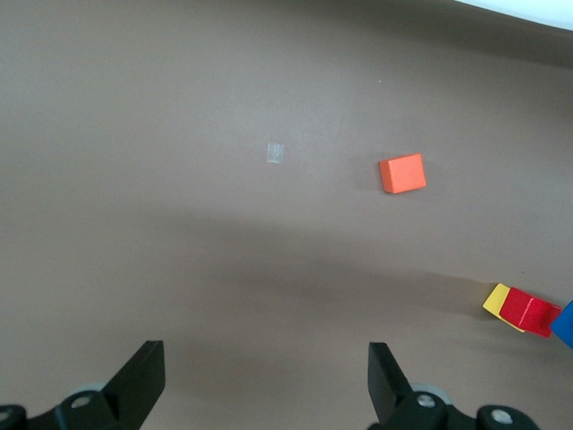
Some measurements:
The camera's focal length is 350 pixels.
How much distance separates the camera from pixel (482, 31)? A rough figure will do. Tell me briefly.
52 cm, roughly.
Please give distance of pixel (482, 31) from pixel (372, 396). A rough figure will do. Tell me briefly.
About 58 cm.
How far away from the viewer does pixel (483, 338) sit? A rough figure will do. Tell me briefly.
Roughly 60 cm.
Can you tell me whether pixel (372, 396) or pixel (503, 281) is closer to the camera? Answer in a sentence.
Pixel (372, 396) is in front.
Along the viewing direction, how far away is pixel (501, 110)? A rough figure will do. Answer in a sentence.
The camera is 54 cm from pixel (501, 110).
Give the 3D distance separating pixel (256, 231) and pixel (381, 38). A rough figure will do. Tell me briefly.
Straight line: 35 cm.
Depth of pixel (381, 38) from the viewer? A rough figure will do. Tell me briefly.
Close to 52 cm.
